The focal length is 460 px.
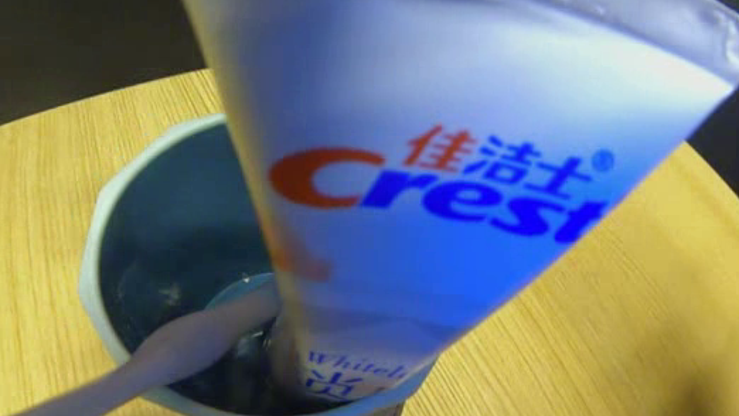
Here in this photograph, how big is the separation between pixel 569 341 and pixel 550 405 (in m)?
0.048

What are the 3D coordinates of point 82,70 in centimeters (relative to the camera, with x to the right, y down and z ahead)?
(-23.2, -14.1, 31.1)

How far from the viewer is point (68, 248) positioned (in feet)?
0.777

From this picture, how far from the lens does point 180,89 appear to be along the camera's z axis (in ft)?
1.148

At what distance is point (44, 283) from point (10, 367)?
0.209 feet

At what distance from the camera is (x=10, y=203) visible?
0.804 ft

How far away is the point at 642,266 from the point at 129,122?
0.423m

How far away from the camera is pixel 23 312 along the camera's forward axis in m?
0.202

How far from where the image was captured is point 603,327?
0.878ft

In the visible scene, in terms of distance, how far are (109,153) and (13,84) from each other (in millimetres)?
124

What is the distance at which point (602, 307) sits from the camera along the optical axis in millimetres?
277

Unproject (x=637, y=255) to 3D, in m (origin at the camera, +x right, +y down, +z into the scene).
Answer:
(0.218, 0.035, 0.315)

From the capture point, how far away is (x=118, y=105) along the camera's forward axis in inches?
12.85

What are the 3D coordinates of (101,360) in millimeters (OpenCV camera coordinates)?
(-142, 93, 199)

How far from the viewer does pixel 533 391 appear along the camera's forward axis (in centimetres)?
23.1

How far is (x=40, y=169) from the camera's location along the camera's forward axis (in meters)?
0.269
